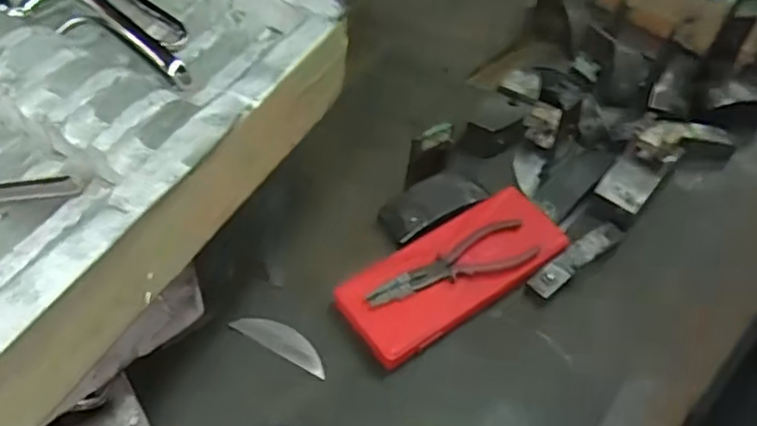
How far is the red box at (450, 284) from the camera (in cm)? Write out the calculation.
Opposite edges: (355, 332), (541, 209)
Real size ≈ 23.6 cm
Apparent size = √((541 − 355)² + (332 − 209)²) = 223 px
Focal length ≈ 650 px
Distance from the camera = focal length × real size / apparent size = 650 × 23.6 / 223 = 68.8 cm
